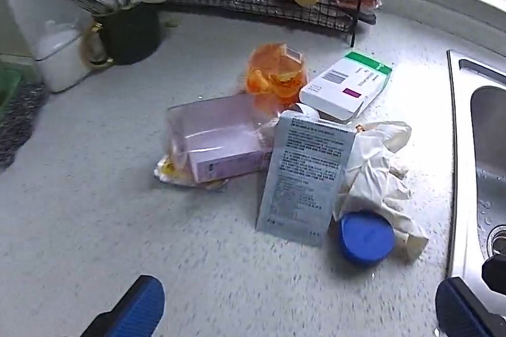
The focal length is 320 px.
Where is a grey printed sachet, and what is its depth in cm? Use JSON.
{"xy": [306, 178], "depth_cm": 25.7}
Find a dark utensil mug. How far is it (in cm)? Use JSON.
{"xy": [130, 30], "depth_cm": 33.6}
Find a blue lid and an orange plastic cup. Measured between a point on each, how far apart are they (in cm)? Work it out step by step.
Blue lid: pixel (366, 237), depth ≈ 24.9 cm
Orange plastic cup: pixel (277, 74), depth ≈ 28.8 cm
Difference in the image plane ≈ 16.1 cm
Depth difference = 28.8 - 24.9 = 3.9 cm
Straight-line distance = √(difference in the image plane² + depth difference²) = √(16.1² + 3.9²) = 16.6 cm
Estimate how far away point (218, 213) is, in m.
0.273
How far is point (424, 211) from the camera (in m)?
0.286
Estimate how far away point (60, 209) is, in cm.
26.0
